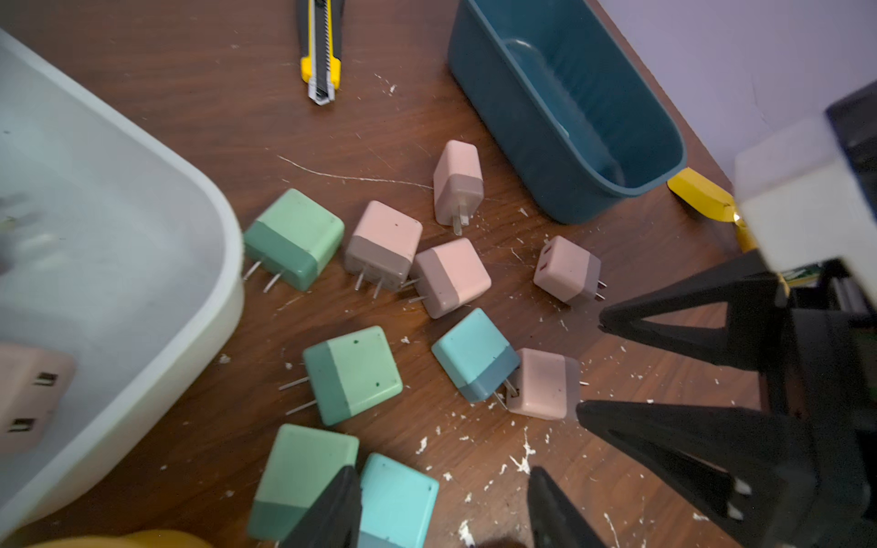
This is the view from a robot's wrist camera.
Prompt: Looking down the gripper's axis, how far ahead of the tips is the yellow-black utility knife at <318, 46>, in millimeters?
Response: around 247 millimeters

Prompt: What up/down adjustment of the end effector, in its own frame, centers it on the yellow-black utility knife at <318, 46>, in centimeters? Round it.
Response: 15 centimeters up

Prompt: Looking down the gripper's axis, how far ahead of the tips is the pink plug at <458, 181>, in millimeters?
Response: around 170 millimeters

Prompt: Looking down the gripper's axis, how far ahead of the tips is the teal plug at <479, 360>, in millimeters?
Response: around 96 millimeters

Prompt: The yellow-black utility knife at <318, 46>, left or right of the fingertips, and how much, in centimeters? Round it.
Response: 10 centimeters to the left

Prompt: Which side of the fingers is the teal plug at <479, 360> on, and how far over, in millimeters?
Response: 26 millimeters to the right

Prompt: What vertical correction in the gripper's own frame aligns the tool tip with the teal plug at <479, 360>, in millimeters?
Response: 34 millimeters down

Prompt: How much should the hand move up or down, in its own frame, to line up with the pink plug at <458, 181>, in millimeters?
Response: 58 millimeters up

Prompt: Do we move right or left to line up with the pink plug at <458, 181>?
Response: right

